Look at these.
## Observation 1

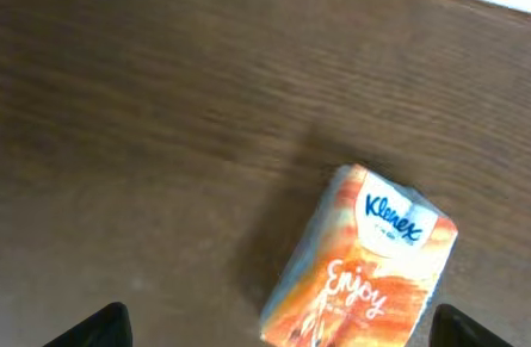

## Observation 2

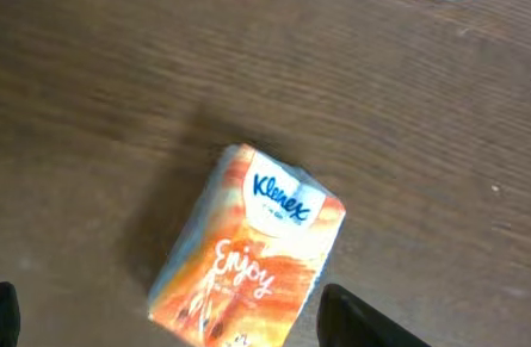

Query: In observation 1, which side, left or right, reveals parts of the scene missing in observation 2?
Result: Left.
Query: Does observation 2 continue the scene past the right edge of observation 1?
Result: Yes.
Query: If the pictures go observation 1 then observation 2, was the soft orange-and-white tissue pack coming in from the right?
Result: Yes.
